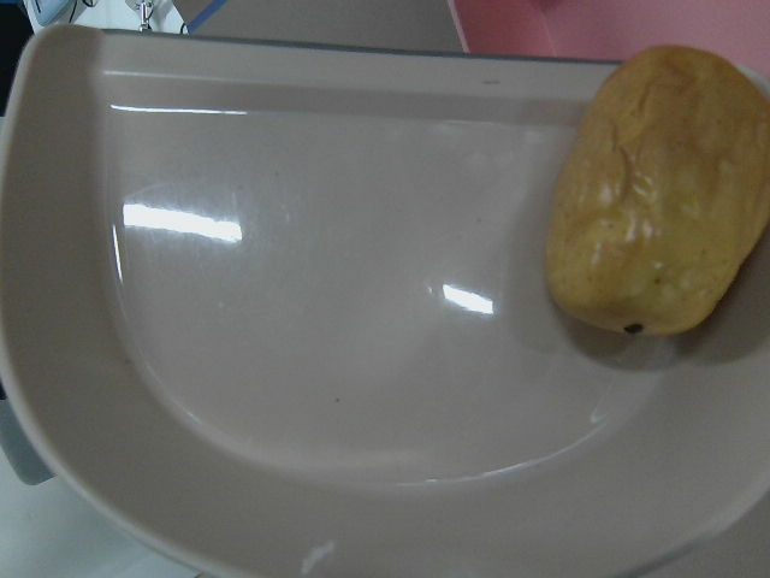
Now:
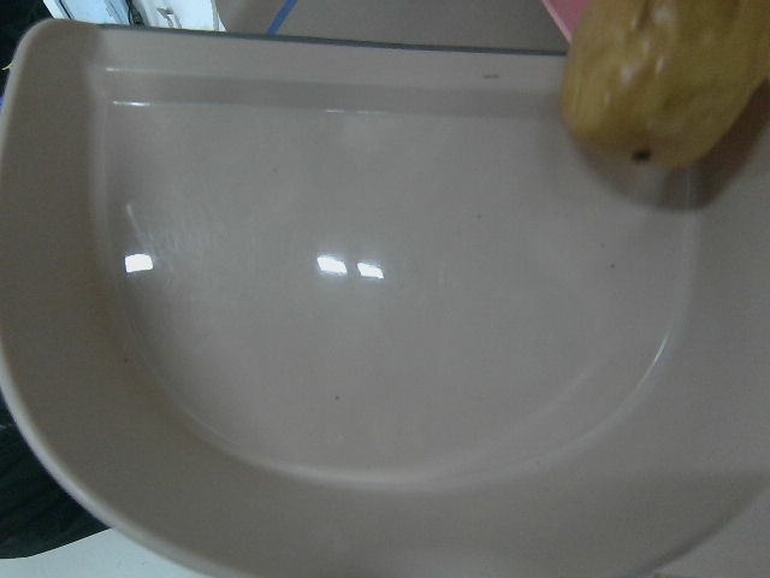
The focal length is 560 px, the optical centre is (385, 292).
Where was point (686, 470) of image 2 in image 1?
out of view
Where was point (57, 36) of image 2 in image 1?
moved
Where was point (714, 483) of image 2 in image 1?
out of view
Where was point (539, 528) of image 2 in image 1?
out of view
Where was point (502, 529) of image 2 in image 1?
out of view
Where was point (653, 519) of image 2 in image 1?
out of view
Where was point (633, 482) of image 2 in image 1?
out of view
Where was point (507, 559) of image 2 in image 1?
out of view
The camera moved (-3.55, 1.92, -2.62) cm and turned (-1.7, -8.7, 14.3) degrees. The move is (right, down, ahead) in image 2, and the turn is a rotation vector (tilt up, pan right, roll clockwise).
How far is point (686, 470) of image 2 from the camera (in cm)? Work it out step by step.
Same point in image 1: out of view, so can't triangulate
Estimated depth ≈ 17.7 cm
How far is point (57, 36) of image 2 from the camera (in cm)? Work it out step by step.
Same point in image 1: it moved, so can't triangulate
Estimated depth ≈ 20.0 cm
